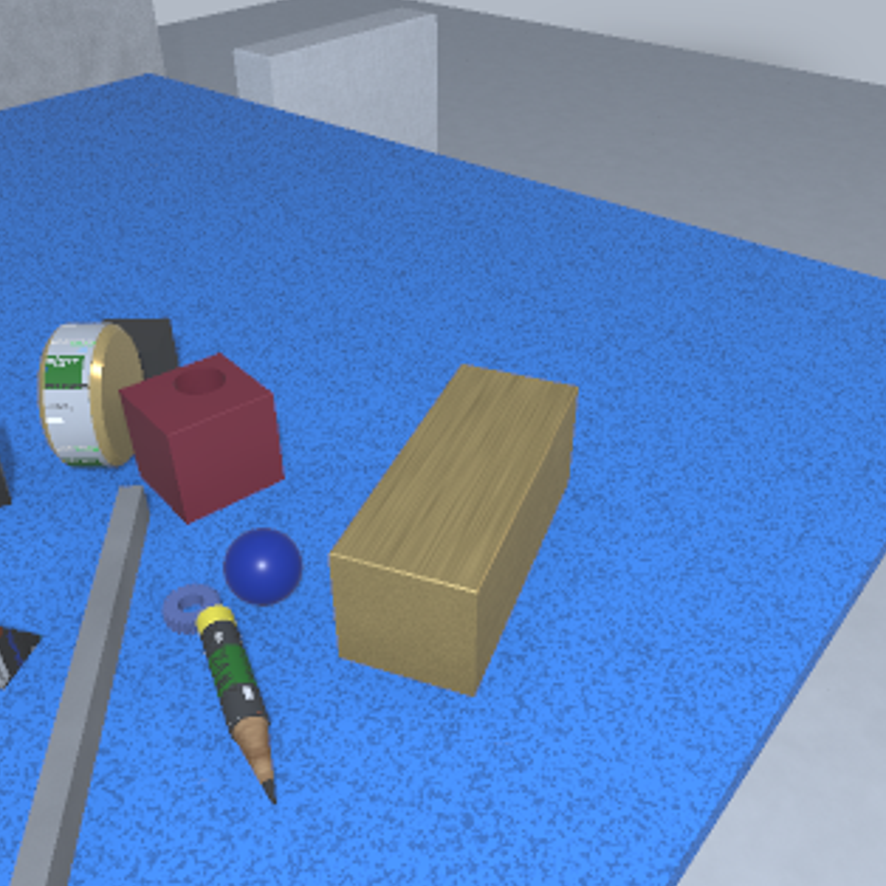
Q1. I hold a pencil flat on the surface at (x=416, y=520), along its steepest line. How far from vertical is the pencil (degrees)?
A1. around 90°

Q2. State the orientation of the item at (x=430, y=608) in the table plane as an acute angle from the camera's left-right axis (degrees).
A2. around 69°

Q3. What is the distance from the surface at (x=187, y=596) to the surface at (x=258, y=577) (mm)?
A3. around 47 mm

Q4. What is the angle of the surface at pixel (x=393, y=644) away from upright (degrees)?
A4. around 0°

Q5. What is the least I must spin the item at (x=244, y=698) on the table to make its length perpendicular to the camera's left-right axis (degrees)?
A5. around 23°

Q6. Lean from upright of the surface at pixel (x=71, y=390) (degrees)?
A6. around 36°

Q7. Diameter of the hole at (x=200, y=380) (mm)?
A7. around 30 mm

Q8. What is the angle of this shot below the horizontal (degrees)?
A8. around 36°

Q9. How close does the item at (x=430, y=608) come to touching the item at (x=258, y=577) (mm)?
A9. around 34 mm

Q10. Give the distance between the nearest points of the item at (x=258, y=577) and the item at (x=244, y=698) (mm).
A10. around 8 mm

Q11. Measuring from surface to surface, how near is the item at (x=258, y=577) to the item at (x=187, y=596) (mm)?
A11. around 7 mm

